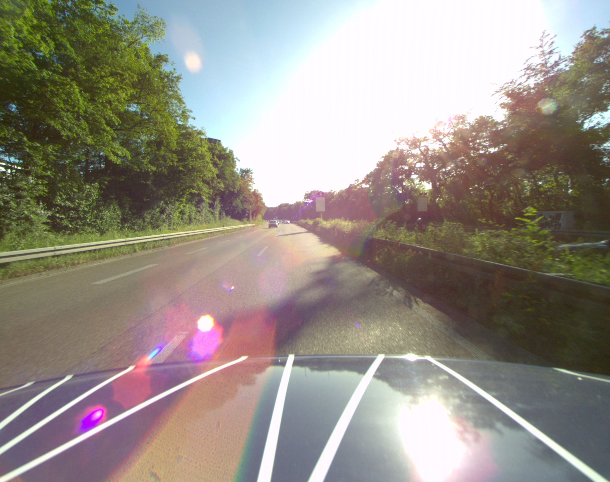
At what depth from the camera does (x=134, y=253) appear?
13528 millimetres

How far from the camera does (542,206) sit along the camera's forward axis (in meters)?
22.4

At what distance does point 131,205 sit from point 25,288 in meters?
14.0

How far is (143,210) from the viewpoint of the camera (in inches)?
807

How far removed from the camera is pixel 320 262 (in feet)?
33.9

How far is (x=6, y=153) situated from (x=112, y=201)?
18.1 ft

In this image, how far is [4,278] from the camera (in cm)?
729

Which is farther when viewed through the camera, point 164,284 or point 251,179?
point 251,179

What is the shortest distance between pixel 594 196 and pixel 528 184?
651 centimetres

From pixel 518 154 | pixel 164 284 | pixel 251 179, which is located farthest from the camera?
pixel 251 179

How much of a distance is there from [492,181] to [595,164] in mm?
6109

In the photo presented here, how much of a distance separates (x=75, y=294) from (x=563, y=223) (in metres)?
26.9

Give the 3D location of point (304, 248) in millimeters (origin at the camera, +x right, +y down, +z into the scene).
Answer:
(-79, 385, 15073)

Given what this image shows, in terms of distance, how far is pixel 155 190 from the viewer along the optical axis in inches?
799

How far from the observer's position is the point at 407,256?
6.30 metres

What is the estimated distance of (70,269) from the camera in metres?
9.40

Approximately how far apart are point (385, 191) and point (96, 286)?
166ft

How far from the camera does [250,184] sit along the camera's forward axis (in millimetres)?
61892

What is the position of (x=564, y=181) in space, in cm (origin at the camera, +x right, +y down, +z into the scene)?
(2090, -489, 2235)

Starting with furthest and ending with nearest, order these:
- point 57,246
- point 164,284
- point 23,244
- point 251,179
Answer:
point 251,179
point 57,246
point 23,244
point 164,284

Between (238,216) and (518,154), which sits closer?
(518,154)

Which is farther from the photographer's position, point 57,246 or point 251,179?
point 251,179

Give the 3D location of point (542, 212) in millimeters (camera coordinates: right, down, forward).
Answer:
(19258, -2407, 22632)
